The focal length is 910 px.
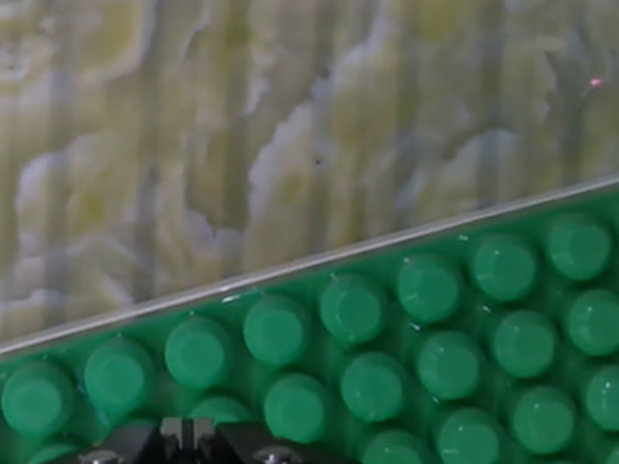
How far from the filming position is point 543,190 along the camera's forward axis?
445 millimetres

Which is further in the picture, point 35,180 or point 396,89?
point 396,89

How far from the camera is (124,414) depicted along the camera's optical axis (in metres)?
0.35

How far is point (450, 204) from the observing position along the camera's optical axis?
1.429 ft

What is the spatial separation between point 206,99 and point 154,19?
0.04 meters

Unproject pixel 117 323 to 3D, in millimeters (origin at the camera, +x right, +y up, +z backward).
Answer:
(-79, -38, -373)

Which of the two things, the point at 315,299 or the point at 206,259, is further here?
the point at 206,259

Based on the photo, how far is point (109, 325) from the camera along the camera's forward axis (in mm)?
373

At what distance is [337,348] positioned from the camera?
14.48 inches

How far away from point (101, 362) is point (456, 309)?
0.467 ft

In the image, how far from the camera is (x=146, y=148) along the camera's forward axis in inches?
15.85

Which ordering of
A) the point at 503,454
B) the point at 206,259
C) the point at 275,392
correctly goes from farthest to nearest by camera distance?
1. the point at 206,259
2. the point at 503,454
3. the point at 275,392

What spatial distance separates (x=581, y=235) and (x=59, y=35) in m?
0.23

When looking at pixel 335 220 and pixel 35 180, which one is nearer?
pixel 35 180

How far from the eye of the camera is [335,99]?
42.1 cm

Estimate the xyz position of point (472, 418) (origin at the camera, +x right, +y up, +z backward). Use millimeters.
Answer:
(64, -73, -374)

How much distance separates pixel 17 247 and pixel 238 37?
137 millimetres

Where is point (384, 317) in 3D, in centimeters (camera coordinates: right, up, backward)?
(2.9, -3.3, -36.3)

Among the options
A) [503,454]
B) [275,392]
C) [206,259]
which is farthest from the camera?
[206,259]

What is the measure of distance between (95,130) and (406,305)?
0.15m

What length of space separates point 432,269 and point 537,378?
6.5cm

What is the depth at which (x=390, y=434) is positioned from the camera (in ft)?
1.21

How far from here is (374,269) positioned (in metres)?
0.37
